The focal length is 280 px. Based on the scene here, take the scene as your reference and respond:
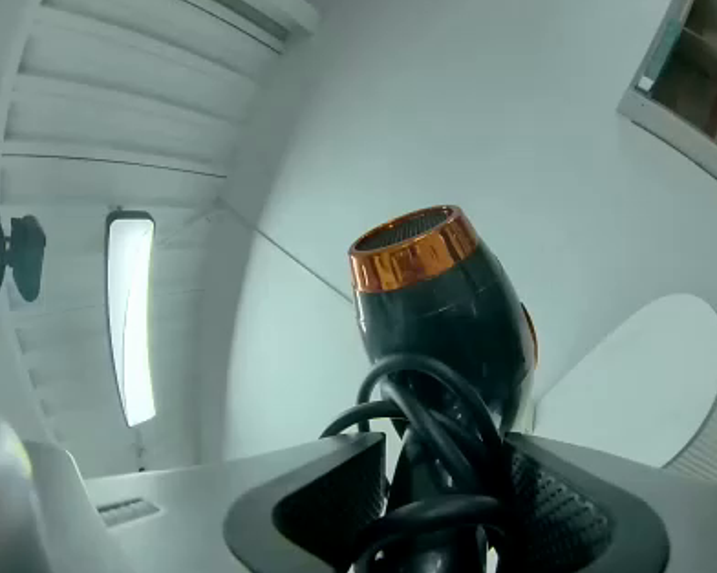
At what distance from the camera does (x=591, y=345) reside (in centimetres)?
57.5

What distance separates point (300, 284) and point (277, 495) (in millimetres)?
1213

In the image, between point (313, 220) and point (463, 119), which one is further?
point (313, 220)

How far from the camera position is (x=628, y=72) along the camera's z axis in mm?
421

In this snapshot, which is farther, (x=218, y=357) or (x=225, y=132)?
(x=218, y=357)

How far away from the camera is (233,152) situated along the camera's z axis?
149.8cm

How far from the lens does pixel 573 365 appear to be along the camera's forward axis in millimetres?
611

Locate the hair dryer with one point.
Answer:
(438, 319)

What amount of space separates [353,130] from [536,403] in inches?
45.43

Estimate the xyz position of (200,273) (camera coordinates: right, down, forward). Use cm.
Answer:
(-101.6, -8.8, 178.6)

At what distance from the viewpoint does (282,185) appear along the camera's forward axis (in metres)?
1.263

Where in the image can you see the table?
[637,374]

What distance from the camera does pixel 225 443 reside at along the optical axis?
7.239 ft

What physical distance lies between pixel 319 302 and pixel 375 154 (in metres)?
0.622

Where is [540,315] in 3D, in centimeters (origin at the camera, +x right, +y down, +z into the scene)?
(51.1, 8.1, 66.7)

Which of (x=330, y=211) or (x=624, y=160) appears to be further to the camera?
(x=330, y=211)

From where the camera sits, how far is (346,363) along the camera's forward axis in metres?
1.152

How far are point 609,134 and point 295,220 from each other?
118.0 centimetres

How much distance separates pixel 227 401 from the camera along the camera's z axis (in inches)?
76.88
